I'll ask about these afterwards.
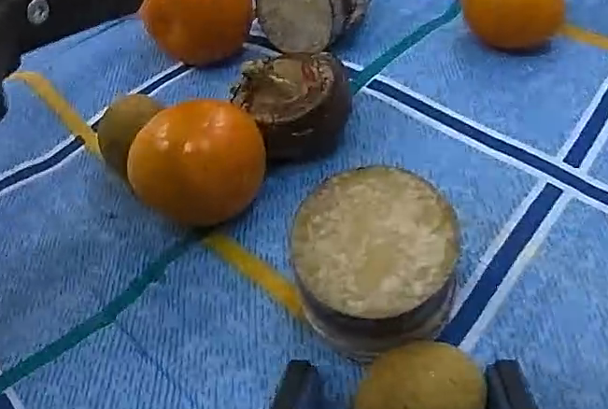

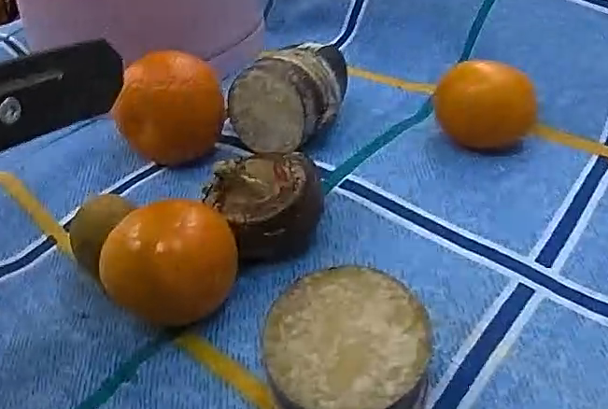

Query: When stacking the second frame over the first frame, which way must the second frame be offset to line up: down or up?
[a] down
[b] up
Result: b
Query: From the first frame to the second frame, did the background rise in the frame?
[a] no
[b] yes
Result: a
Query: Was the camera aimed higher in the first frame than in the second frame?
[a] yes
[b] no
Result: b
